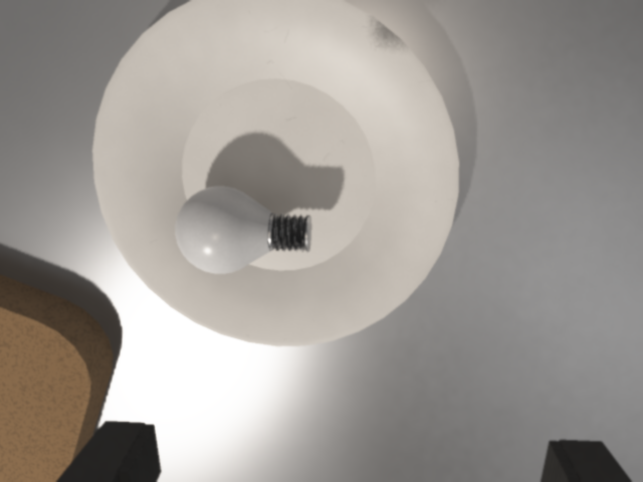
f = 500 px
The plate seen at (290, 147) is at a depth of 226 mm.
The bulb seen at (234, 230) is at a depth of 203 mm.
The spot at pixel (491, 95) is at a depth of 215 mm.
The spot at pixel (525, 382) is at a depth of 262 mm.
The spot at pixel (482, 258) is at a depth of 241 mm.
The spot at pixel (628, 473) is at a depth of 277 mm.
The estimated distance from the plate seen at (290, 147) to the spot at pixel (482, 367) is 151 mm.
